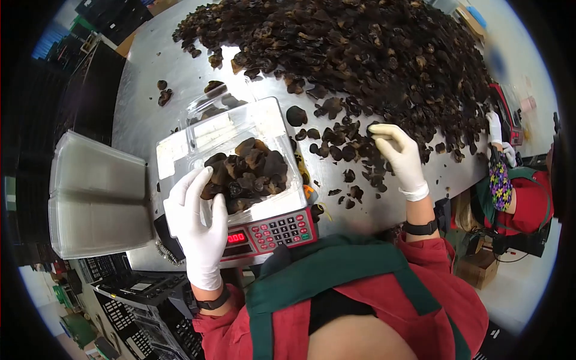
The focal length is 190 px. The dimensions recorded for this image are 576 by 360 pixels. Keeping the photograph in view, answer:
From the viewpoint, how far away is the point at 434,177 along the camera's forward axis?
1.325ft

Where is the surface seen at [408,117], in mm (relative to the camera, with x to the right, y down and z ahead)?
(329, -157, 394)

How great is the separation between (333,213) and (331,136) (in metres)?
0.179

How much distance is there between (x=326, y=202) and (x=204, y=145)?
11.56 inches

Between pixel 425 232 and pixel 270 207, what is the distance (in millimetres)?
306

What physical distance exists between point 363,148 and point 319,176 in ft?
0.422

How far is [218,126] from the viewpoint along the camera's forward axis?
33.6 cm

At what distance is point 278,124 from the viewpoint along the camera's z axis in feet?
1.078

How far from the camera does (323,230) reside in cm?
41.8

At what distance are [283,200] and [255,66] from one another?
376 mm

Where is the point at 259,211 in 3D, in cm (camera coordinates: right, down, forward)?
(-4.5, 6.1, 31.6)

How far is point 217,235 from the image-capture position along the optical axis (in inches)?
8.62

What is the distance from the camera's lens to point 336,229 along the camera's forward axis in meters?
0.419

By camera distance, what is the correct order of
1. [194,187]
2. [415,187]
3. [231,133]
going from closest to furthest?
[194,187] → [415,187] → [231,133]

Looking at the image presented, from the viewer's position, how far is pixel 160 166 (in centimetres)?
34.3

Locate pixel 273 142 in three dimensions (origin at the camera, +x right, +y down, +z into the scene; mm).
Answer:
(-21, -60, 325)

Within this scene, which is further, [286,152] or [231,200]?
[286,152]

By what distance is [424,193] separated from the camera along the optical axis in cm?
26.1

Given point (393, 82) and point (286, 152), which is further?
point (393, 82)

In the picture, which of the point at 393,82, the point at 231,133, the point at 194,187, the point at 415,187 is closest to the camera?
the point at 194,187

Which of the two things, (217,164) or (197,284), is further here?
(217,164)

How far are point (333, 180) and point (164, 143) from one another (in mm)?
397

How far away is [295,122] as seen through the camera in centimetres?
43.7
